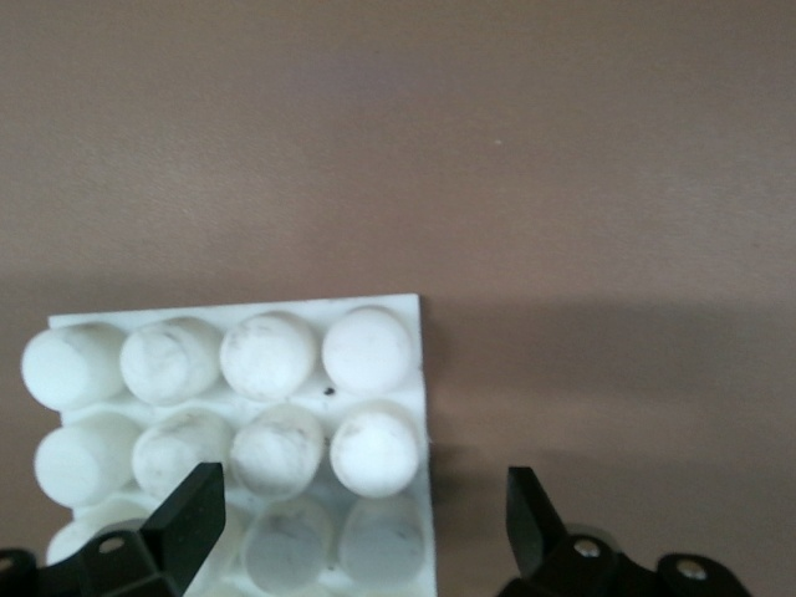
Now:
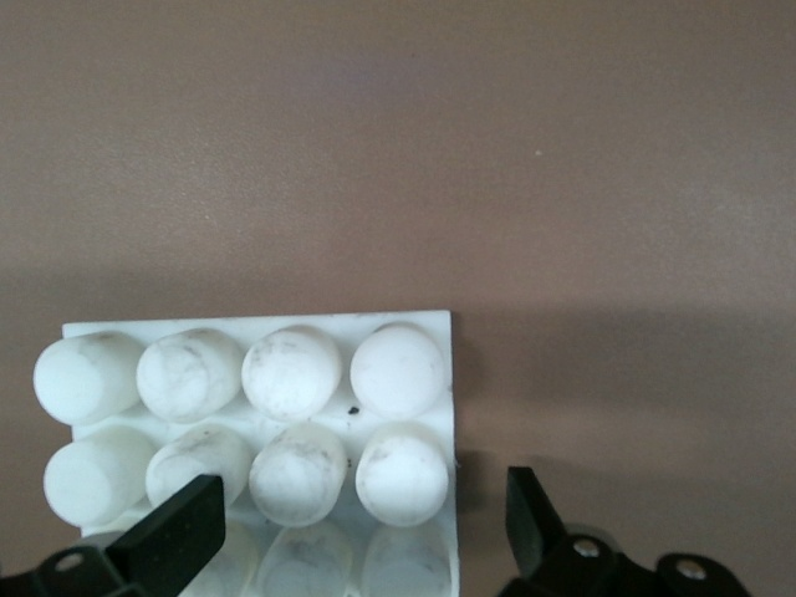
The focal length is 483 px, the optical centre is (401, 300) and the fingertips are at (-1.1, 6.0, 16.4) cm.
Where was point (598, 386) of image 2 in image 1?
[565, 365]
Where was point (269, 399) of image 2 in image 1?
[247, 381]
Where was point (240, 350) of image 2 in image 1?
[219, 335]
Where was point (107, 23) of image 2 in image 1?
[82, 25]
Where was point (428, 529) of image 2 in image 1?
[400, 500]
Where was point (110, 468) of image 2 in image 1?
[97, 451]
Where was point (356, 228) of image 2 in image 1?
[327, 218]
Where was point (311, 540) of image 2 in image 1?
[291, 513]
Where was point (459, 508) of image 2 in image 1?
[436, 485]
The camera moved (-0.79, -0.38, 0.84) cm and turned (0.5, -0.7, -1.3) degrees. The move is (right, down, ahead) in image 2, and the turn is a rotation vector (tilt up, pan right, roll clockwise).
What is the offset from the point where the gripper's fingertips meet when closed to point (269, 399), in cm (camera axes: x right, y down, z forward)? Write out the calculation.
In image 1: (247, 381)
Lens distortion: small
With the camera's turn undone = (247, 381) rotated by (-0.5, 0.7, 1.3) degrees = (251, 382)
Shift in x = 251 - 269 = -18 px
Pixels from centre = 251 - 401 = -150 px
Depth = (focal length * move right - pixels from centre * move ahead) / shift = (483 * (-0.79) - (-150) * 0.84) / (-18) = (-381.57 - (-126)) / (-18) = -255.57 / (-18) = 14.2 cm
Right of the camera = (x - centre x) * depth / focal length = (269 - 401) * 14.2 / 483 = -3.9 cm
Down from the camera = (y - centre y) * depth / focal length = (399 - 300) * 14.2 / 483 = 2.9 cm
From the fingertips = (right, down, depth) - fingertips = (-3.9, 2.9, 14.2) - (-1.1, 6.0, 16.4) = (-2.8, -3.1, -2.2) cm
If I closed now, would that point be between the fingertips? no
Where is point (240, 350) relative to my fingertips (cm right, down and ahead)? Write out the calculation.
In image 1: (219, 335)
Lens distortion: small, but the shift is too small to rely on once the turn is undone
Depth ≈ 15.3 cm
Right of the camera = (x - centre x) * depth / focal length = (240 - 401) * 15.3 / 483 = -5.1 cm
Down from the camera = (y - centre y) * depth / focal length = (350 - 300) * 15.3 / 483 = 1.6 cm
From the fingertips = (right, down, depth) - fingertips = (-5.1, 1.6, 15.3) - (-1.1, 6.0, 16.4) = (-4.0, -4.4, -1.1) cm
If I closed now, would that point be between the fingertips? no
